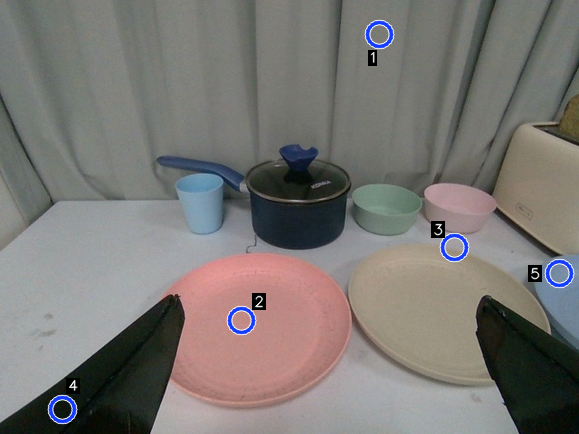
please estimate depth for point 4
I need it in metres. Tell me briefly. 0.061 meters, roughly.
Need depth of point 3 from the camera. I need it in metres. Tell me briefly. Roughly 0.581 meters.
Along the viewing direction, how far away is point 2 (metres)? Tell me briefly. Approximately 0.440 meters.
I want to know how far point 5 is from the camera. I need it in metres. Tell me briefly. Looks like 0.506 meters.
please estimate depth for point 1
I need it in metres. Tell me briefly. About 0.534 meters.
